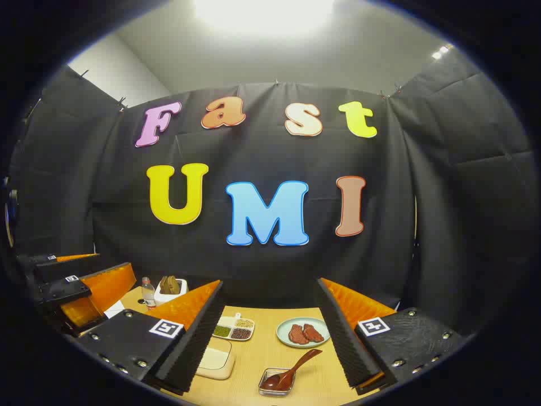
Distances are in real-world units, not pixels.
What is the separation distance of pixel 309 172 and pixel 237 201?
1.152ft

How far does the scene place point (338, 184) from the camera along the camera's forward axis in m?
0.787

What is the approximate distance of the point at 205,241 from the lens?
748 millimetres

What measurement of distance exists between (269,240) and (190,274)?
0.415m

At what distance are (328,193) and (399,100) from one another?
924mm

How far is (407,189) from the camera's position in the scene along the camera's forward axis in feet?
2.435

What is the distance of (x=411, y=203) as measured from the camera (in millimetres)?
732

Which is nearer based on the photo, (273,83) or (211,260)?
(211,260)

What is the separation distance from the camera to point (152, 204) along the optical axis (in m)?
0.746

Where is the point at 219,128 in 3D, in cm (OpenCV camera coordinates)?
(-25.3, -42.1, 81.1)

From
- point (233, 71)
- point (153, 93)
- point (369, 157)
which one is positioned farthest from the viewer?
point (233, 71)

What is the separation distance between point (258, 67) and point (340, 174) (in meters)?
1.401

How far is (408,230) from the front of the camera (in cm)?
71.8

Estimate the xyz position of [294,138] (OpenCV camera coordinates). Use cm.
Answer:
(11.4, -35.0, 81.8)

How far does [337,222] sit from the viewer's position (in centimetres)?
76.8

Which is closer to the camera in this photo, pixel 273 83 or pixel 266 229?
pixel 266 229

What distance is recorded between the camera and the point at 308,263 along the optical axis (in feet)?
2.449

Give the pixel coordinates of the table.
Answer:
[251,361]
